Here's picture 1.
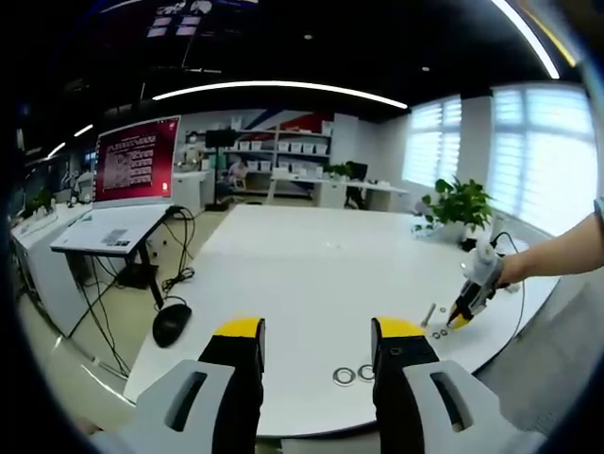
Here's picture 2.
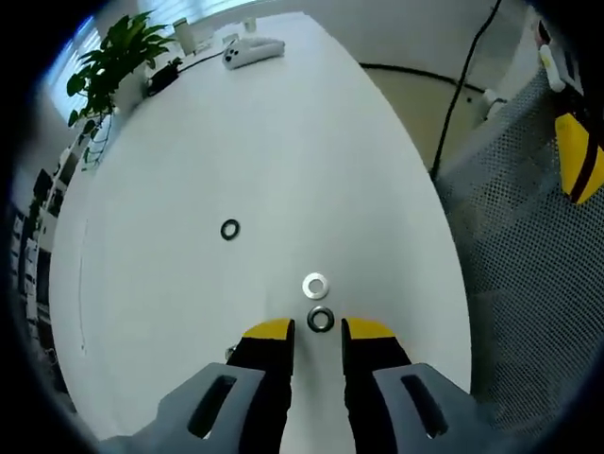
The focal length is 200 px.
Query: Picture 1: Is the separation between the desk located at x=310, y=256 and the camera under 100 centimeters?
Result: yep
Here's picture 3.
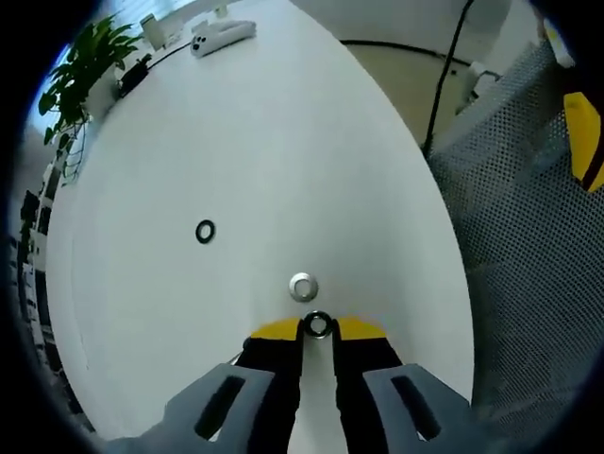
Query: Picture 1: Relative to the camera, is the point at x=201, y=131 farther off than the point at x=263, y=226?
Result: yep
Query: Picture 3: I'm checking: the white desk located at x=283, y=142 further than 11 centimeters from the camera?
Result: yep
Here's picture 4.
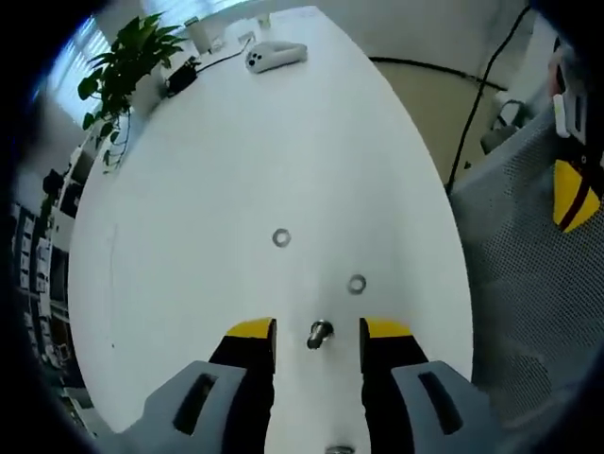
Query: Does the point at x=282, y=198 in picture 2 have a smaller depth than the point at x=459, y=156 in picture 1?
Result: yep
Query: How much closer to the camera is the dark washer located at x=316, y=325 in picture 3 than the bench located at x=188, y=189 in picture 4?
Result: 12.4 centimeters
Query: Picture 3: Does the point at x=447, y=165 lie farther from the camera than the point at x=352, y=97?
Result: nope
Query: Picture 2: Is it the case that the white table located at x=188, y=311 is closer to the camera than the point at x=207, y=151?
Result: yep
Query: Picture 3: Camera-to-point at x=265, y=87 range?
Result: 18.1 centimeters
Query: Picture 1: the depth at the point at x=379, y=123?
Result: 555.8 centimeters
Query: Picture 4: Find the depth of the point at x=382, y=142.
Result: 22.5 centimeters
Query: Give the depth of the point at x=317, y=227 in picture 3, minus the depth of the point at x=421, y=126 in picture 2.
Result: -99.9 centimeters
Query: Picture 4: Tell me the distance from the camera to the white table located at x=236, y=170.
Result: 24.1 centimeters
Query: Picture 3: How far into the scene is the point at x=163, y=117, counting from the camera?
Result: 19.0 centimeters
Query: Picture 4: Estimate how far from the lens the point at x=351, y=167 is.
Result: 21.9 centimeters
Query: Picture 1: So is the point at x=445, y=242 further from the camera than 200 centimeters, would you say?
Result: nope
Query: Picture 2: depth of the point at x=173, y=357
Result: 12.4 centimeters
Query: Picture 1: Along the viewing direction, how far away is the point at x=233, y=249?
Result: 63.3 centimeters
